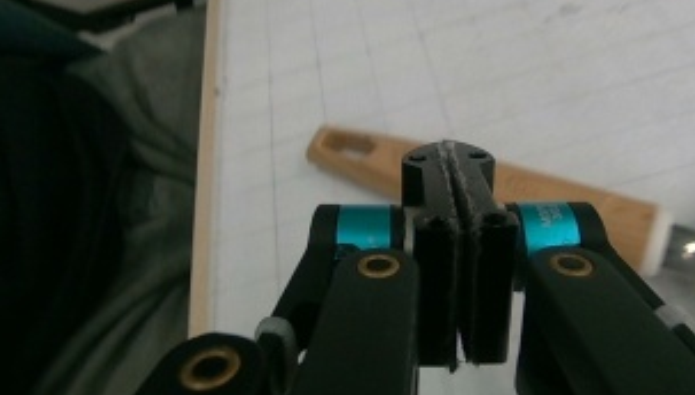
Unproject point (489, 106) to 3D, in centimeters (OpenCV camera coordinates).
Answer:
(5.5, -3.5, 18.6)

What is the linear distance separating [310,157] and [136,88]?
24.9 cm

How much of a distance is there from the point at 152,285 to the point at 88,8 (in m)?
1.572

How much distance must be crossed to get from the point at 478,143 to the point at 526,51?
49mm

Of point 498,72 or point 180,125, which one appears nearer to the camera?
point 498,72

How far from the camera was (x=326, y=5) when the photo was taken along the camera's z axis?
0.806ft

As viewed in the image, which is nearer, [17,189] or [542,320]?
[542,320]

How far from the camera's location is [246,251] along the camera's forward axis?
7.31 inches

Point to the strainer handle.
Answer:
(563, 194)

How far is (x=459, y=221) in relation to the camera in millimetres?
77

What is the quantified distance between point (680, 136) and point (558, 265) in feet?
0.411

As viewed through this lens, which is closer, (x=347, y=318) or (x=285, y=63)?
(x=347, y=318)

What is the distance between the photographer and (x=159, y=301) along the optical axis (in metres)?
0.301

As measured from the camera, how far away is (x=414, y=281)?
6.5 centimetres

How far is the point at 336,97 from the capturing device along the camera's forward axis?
21.2cm

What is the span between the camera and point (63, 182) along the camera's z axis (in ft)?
1.000

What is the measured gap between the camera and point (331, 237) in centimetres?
7.9

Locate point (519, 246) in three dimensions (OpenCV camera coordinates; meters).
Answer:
(0.026, 0.008, 0.075)
